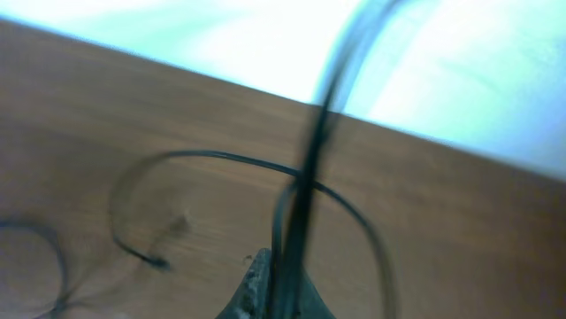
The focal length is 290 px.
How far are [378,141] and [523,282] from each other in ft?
0.842

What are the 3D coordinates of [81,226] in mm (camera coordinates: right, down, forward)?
(-230, 79, 330)

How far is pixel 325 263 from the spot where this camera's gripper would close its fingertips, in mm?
273

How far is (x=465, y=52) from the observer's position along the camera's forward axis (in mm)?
306

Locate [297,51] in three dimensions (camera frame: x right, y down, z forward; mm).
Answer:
(22, -134, 361)

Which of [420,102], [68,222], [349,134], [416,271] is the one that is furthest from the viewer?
[349,134]

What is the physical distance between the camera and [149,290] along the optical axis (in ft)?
1.019

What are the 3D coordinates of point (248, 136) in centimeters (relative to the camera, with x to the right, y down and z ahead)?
(-4.6, -3.0, 40.6)

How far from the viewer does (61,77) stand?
410 mm

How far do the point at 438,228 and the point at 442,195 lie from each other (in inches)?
1.97

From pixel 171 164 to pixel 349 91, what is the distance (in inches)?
10.28

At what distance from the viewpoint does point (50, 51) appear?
0.426 metres

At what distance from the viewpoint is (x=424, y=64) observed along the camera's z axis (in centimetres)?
33.0

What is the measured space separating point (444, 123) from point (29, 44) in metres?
0.622

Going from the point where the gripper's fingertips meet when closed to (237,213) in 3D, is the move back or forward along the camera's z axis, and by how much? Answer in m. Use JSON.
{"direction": "forward", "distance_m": 0.263}

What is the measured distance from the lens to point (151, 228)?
1.110 ft

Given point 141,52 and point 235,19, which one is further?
point 141,52

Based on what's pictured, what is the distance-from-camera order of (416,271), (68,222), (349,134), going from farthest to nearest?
1. (349,134)
2. (416,271)
3. (68,222)

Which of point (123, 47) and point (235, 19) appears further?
point (123, 47)

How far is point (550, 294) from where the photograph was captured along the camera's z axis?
36.4 cm

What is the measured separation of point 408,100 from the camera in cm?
38.6

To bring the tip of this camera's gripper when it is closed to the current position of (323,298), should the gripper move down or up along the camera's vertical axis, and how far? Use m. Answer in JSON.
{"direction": "down", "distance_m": 0.126}

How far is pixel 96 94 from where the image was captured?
0.405 m

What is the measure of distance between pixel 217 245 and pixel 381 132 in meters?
0.287

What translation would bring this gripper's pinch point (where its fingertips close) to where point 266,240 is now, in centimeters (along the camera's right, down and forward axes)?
(-1.7, 6.5, 25.5)

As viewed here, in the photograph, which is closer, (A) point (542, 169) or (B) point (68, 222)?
(B) point (68, 222)

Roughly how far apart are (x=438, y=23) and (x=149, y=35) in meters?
0.361
